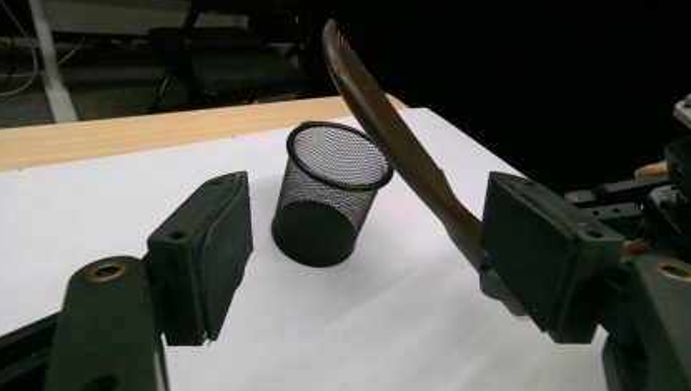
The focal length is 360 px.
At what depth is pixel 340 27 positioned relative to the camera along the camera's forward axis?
143.2 cm

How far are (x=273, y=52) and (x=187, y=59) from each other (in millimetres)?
363

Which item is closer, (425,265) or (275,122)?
(425,265)

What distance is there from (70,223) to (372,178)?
0.822 feet

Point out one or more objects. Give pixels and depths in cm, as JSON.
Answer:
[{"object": "comb", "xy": [383, 122], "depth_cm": 14.3}, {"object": "cup", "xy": [328, 192], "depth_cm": 27.0}]

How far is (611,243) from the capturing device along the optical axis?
6.8cm

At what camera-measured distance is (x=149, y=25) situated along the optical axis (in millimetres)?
1443

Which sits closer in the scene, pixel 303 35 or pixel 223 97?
pixel 223 97

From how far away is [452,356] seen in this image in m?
0.297

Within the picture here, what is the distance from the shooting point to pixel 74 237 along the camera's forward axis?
280 millimetres

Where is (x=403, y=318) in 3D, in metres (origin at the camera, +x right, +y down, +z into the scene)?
(0.050, 0.107, 0.313)

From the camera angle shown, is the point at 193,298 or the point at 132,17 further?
the point at 132,17

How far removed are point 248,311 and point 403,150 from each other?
0.639 feet

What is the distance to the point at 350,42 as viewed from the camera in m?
1.491

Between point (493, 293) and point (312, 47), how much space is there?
49.02 inches

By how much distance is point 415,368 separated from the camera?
11.04 inches

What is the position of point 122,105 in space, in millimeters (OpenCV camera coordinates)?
(-916, -370, 1471)

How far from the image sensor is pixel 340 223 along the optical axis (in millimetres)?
296
